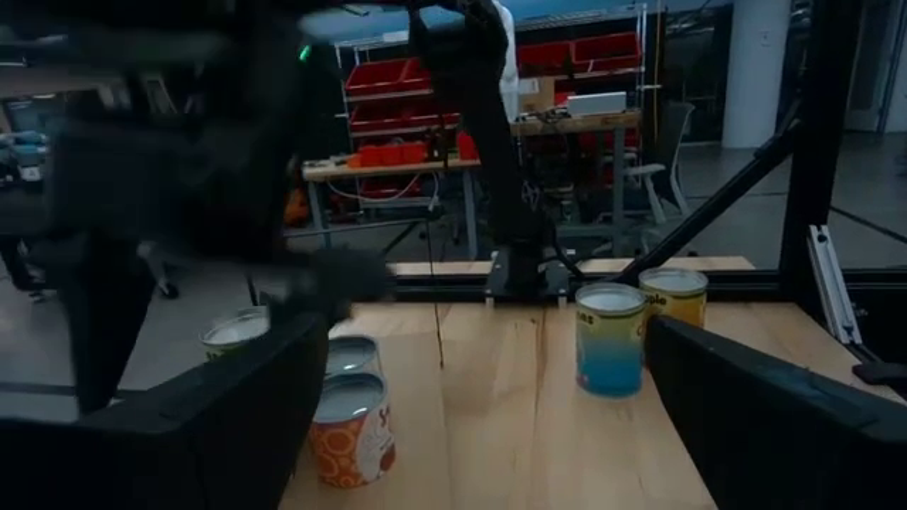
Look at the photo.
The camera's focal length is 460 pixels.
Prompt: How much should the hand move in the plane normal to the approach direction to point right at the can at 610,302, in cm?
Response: Go 14 cm to the right and 14 cm down.

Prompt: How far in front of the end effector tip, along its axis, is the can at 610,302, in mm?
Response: 310 mm in the pointing direction.

